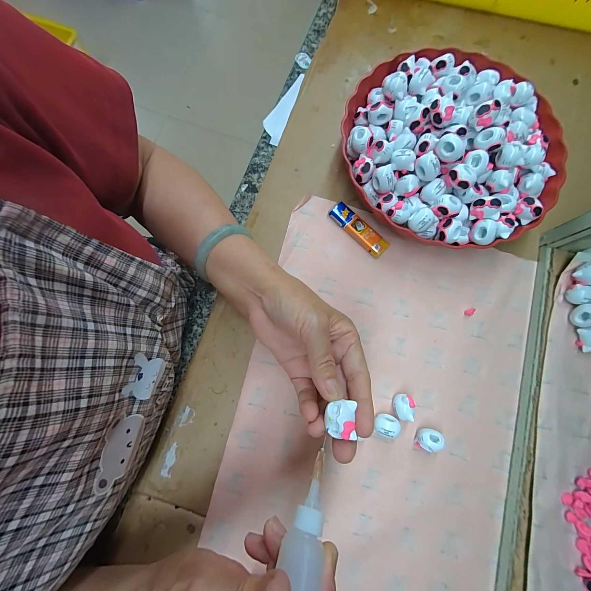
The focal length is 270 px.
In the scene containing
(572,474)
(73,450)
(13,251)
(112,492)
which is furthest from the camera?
(572,474)

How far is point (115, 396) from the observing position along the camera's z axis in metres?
0.179

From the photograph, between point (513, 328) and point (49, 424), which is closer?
point (49, 424)

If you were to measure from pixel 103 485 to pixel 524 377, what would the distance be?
39.8cm

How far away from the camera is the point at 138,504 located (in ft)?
0.869

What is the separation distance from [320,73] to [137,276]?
1.207 feet

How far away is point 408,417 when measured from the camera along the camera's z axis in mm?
267

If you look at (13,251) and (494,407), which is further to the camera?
(494,407)

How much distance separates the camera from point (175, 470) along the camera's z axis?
0.886ft

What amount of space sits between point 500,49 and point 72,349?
1.968 ft

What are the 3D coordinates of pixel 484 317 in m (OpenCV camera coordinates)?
(0.215, 0.026, 0.305)

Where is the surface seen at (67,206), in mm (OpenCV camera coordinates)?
(-141, -55, 166)

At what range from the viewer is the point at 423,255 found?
31.7 centimetres

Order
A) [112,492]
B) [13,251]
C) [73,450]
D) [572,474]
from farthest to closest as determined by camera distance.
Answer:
1. [572,474]
2. [112,492]
3. [73,450]
4. [13,251]

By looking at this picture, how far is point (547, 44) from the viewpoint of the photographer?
1.249 feet

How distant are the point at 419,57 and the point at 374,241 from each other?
22.6cm

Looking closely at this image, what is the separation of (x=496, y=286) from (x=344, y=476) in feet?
0.895

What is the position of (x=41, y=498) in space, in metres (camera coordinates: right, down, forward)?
(-0.142, 0.113, 0.149)

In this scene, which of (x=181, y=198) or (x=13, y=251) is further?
(x=181, y=198)

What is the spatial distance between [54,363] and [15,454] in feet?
0.140

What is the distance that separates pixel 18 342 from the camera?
0.128m

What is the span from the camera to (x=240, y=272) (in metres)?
0.236

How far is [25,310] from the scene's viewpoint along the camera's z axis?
0.441 feet
